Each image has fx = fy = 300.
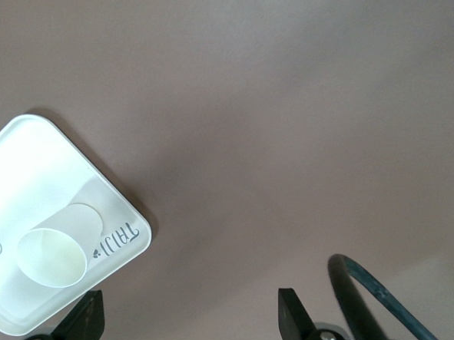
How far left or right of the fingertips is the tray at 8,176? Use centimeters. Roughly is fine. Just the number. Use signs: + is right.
-24
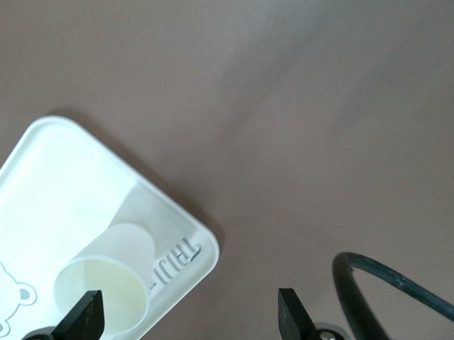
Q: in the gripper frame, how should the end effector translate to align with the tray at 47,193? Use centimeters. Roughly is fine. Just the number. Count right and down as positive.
-15, -4
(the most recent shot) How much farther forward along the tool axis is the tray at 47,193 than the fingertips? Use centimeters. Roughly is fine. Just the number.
14
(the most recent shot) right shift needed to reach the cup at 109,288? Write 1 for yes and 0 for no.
0
